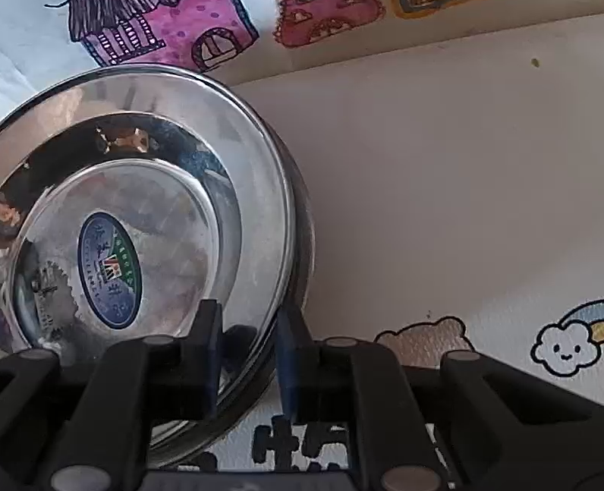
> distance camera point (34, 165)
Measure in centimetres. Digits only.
19.8
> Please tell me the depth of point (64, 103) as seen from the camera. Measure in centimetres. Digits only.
19.6
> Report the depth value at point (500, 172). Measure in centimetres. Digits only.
21.9
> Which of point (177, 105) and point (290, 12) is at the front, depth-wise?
point (177, 105)
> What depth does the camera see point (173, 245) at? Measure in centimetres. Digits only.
18.3
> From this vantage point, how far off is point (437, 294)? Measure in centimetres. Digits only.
20.8
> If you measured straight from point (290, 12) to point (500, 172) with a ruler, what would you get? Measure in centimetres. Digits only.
11.2
